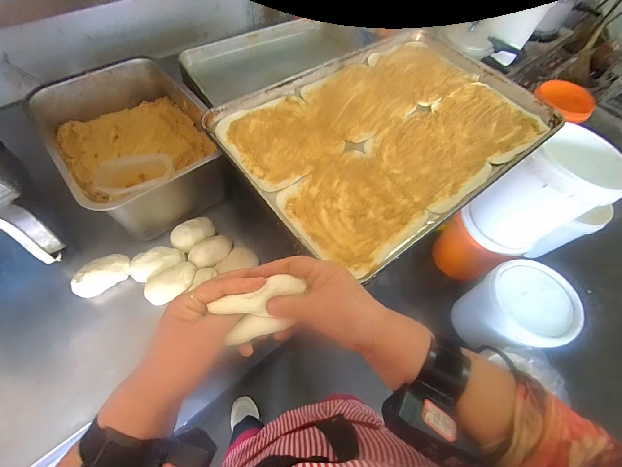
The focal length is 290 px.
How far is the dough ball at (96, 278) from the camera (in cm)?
52.5
